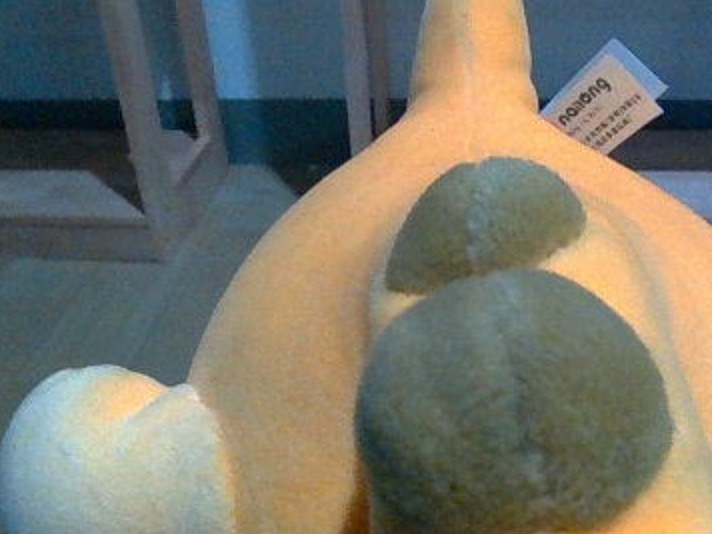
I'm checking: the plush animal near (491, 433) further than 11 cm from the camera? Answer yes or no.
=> No.
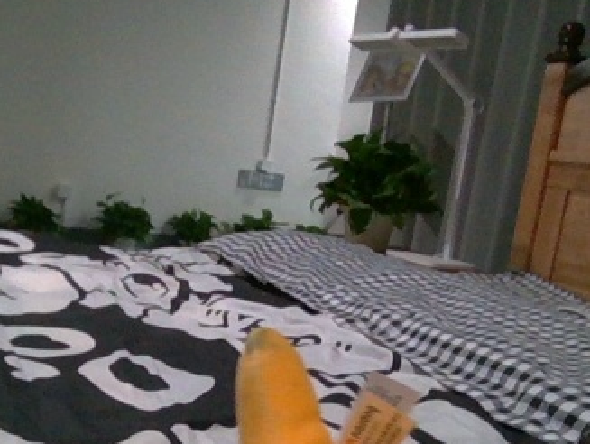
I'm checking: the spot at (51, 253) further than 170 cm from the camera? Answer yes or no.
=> No.
